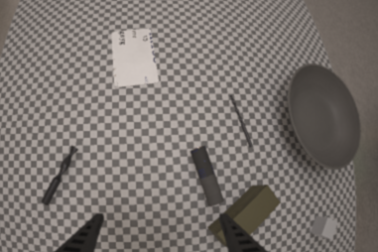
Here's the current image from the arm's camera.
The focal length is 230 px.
Relative to my fingers, the block at (248, 211) is on my right.
The forward distance from the fingertips along the tool axis to the block at (248, 211) is 6.8 centimetres.
Relative to the end effector, the bowl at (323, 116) falls on the right.
Distance from the fingertips to the battery: 11.6 centimetres.
